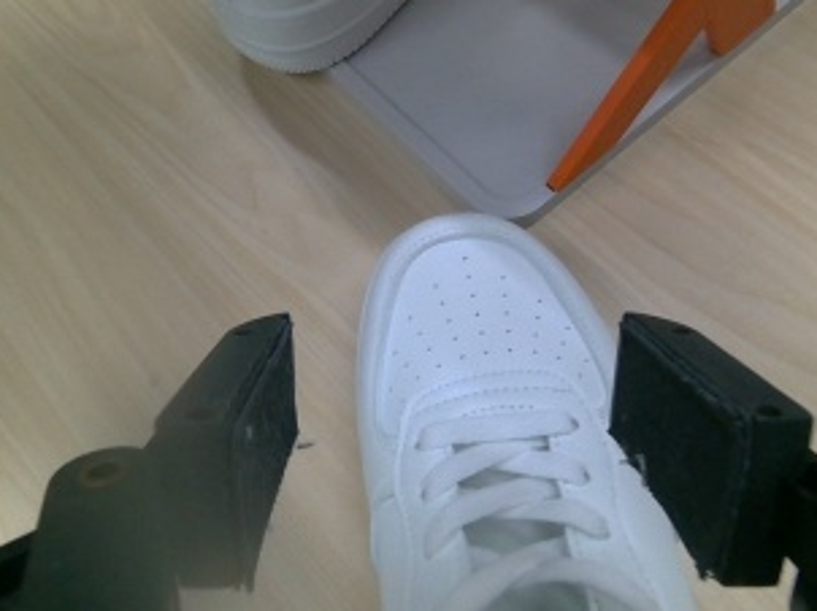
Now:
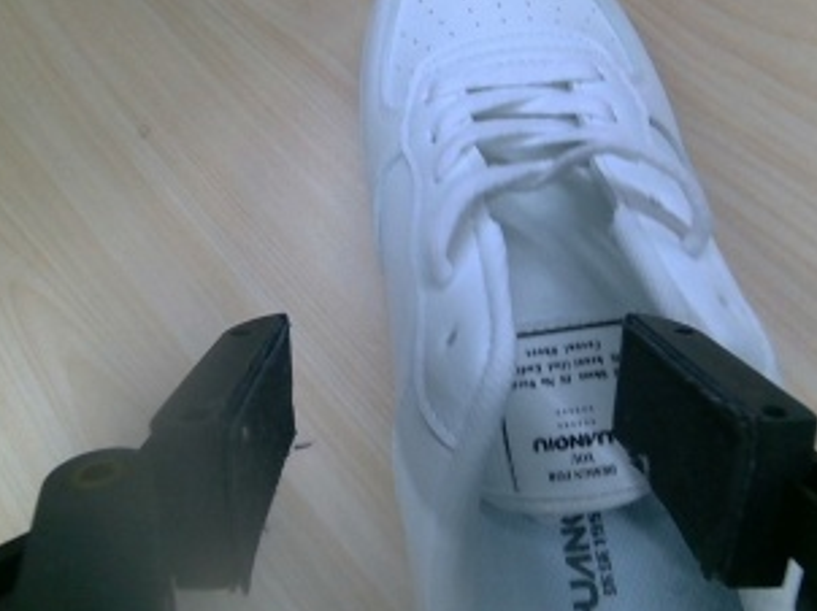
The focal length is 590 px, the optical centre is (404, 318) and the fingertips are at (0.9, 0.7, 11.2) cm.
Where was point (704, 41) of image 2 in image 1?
[675, 296]
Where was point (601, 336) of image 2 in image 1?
out of view
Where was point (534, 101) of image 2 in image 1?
[514, 458]
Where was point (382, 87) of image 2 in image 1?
[376, 410]
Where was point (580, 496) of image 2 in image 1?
out of view
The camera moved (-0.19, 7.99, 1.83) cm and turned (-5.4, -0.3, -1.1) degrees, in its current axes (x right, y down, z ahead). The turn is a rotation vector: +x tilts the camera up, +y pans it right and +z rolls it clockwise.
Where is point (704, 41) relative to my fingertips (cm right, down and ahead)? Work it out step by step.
Same point in image 1: (675, 296)
Lens distortion: small
With the camera's turn undone = (675, 296) rotated by (5.4, 0.3, 1.1) degrees = (682, 245)
Disparity in y = 245 − 41 = 204 px
Pixels from centre = 245 − 318 = -73 px
Depth = (focal length × move down − pixels from centre × move ahead) ÷ disparity = (590 × 7.99 − (-73) × 1.83) ÷ 204 = (4714.1 − (-133.59)) ÷ 204 = 4847.69 ÷ 204 = 23.8 cm
Right of the camera ≈ 12.3 cm
Down from the camera ≈ -11.2 cm
Offset = (right, down, depth) − fingertips = (12.3, -11.2, 23.8) − (0.9, 0.7, 11.2) = (11.4, -11.9, 12.6) cm
Between the fingers? no
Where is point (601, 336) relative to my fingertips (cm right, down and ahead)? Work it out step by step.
Same point in image 1: out of view, so can't triangulate
Depth by eye ≈ 14.5 cm
Right of the camera = (x − centre x) × depth ÷ focal length = (601 − 404) × 14.5 ÷ 590 = 4.8 cm
Down from the camera = (y − centre y) × depth ÷ focal length = (336 − 318) × 14.5 ÷ 590 = 0.4 cm
Offset = (right, down, depth) − fingertips = (4.8, 0.4, 14.5) − (0.9, 0.7, 11.2) = (3.9, -0.3, 3.3) cm
Between the fingers? no
